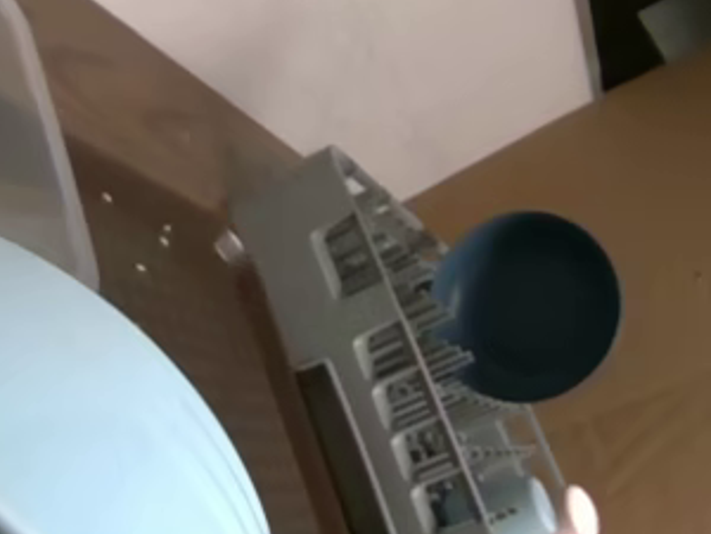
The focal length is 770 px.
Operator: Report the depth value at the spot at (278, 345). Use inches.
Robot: Roughly 23.8 in from the viewpoint.
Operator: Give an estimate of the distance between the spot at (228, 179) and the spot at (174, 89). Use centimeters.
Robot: roughly 9.1 cm
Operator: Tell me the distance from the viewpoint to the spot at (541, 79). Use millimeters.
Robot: It's about 1053 mm away.
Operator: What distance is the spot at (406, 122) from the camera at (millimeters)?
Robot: Looks like 999 mm.
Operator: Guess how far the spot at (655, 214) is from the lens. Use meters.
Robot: Looks like 1.111 m.
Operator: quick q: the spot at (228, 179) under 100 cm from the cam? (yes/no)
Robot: yes
